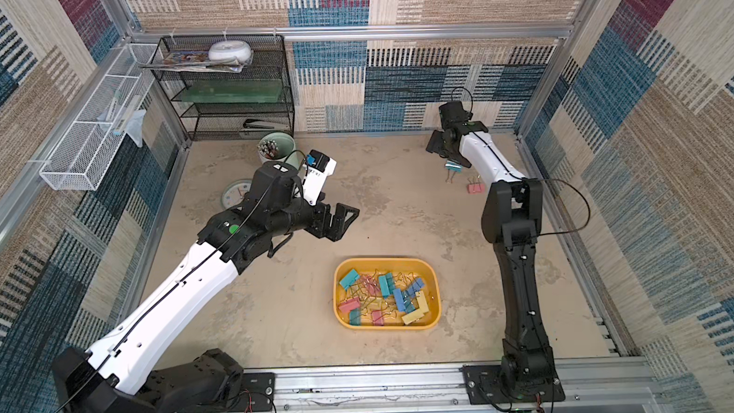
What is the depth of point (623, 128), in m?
0.825
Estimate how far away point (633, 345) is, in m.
0.822
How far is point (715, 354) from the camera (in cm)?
63.7
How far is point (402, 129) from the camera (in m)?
1.270
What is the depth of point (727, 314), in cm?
61.5
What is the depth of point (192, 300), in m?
0.448
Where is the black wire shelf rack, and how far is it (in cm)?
(222, 87), 101.1 cm
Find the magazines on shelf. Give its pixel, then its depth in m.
(173, 60), 0.927 m
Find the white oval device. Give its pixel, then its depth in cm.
(226, 51), 90.5 cm
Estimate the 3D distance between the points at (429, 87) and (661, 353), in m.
0.851
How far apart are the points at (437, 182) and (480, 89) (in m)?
0.332
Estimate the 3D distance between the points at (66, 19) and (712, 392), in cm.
145.3
